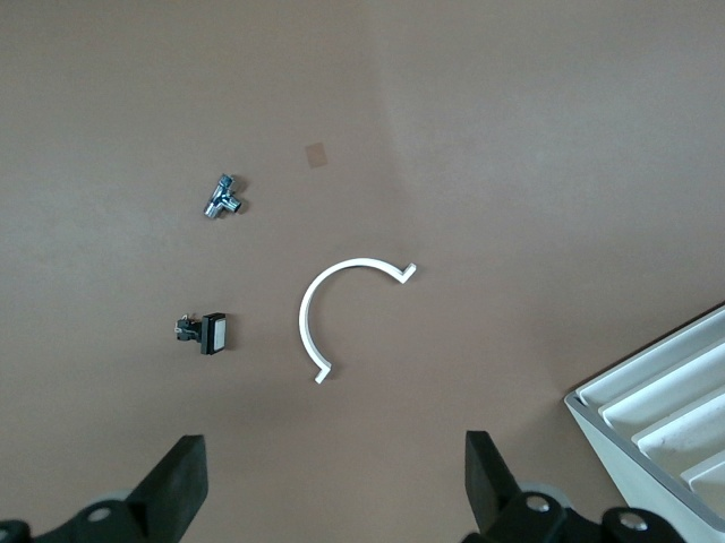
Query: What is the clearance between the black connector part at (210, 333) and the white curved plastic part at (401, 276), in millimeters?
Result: 99
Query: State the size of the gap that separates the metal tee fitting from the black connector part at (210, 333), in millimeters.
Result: 123
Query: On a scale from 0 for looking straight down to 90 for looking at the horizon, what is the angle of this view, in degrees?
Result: 5
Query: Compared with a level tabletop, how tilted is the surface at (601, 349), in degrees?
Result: 0
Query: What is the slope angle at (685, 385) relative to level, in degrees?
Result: 8
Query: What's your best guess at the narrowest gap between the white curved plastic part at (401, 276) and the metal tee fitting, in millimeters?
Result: 133
